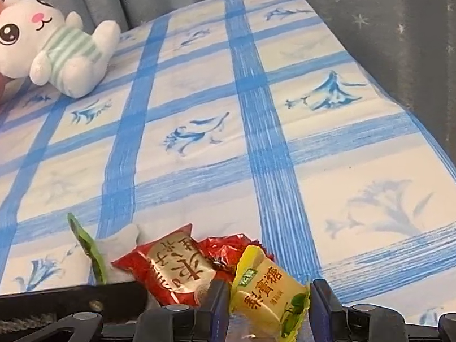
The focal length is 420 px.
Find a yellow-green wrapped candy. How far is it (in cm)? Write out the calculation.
Position in the image: (266, 295)
Edges: (248, 322), (288, 273)
Size in the image = sqrt((288 - 248)^2 + (322 - 273)^2) = 63 px
Physical size ≈ 2.2 cm
Depth = focal length * physical size / size in the image = 420 * 2.2 / 63 = 14.7 cm
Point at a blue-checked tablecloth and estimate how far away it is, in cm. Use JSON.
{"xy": [213, 159], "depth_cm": 30.9}
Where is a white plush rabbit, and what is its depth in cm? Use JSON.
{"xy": [39, 43], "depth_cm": 41.5}
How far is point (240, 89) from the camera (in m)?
0.377
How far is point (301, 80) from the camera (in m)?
0.360
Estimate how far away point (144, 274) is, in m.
0.211
